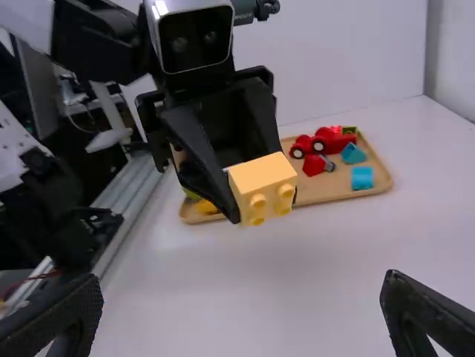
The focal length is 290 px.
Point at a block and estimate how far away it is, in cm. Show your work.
Location: (263, 182)
Edge pixels: (235, 198), (296, 179)
Size in pixels = sqrt((296 - 235)**2 + (198 - 179)**2) = 64 px
Real size ~ 3.4 cm
Distance from the camera = focal length * real size / size in pixels = 290 * 3.4 / 64 = 15.4 cm
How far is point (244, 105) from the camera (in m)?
0.20
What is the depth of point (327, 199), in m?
0.48
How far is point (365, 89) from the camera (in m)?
0.74
